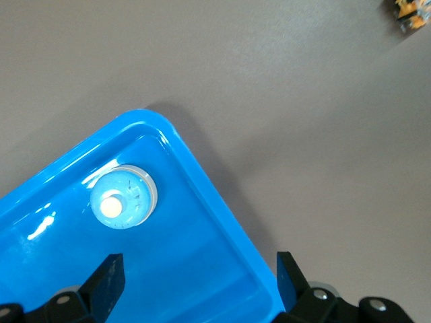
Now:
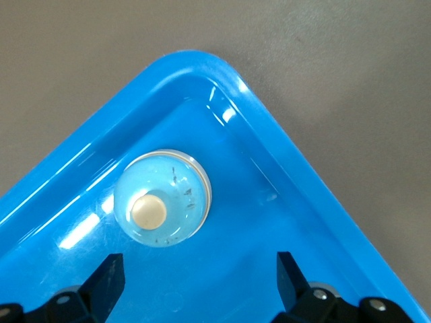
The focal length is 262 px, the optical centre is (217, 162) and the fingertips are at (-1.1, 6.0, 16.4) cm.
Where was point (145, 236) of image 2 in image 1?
[108, 221]
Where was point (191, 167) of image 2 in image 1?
[143, 180]
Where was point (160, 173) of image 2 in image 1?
[121, 183]
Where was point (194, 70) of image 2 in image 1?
[146, 122]
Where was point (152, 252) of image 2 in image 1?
[114, 232]
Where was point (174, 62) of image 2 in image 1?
[133, 117]
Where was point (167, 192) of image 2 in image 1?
[123, 196]
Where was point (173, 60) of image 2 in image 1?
[132, 115]
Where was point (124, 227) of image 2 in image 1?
[96, 214]
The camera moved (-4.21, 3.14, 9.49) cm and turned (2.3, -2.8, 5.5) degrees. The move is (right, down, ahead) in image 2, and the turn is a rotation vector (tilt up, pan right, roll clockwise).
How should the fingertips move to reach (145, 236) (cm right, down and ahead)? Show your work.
In image 1: (108, 221)
Lens distortion: small
With the camera's turn undone = (108, 221) rotated by (-2.3, 2.8, -5.5) degrees = (128, 240)
Shift in x = 128 − 145 = -17 px
Pixels from centre = 128 − 217 = -89 px
Depth = (focal length × move right − pixels from centre × move ahead) ÷ shift = (262 × (-4.21) − (-89) × 9.49) ÷ (-17) = (-1103.02 − (-844.61)) ÷ (-17) = -258.41 ÷ (-17) = 15.2 cm
Right of the camera = (x − centre x) × depth ÷ focal length = (145 − 217) × 15.2 ÷ 262 = -4.2 cm
Down from the camera = (y − centre y) × depth ÷ focal length = (236 − 162) × 15.2 ÷ 262 = 4.3 cm
Offset = (right, down, depth) − fingertips = (-4.2, 4.3, 15.2) − (-1.1, 6.0, 16.4) = (-3.1, -1.7, -1.2) cm
Between the fingers? no
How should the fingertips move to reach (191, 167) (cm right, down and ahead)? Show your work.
In image 1: (143, 180)
Lens distortion: small
With the camera's turn undone = (143, 180) rotated by (-2.3, 2.8, -5.5) degrees = (159, 197)
Shift in x = 159 − 191 = -32 px
Pixels from centre = 159 − 217 = -58 px
Depth = (focal length × move right − pixels from centre × move ahead) ÷ shift = (262 × (-4.21) − (-58) × 9.49) ÷ (-32) = (-1103.02 − (-550.42)) ÷ (-32) = -552.6 ÷ (-32) = 17.3 cm
Right of the camera = (x − centre x) × depth ÷ focal length = (191 − 217) × 17.3 ÷ 262 = -1.7 cm
Down from the camera = (y − centre y) × depth ÷ focal length = (167 − 162) × 17.3 ÷ 262 = 0.3 cm
Offset = (right, down, depth) − fingertips = (-1.7, 0.3, 17.3) − (-1.1, 6.0, 16.4) = (-0.6, -5.7, 0.9) cm
Between the fingers? no
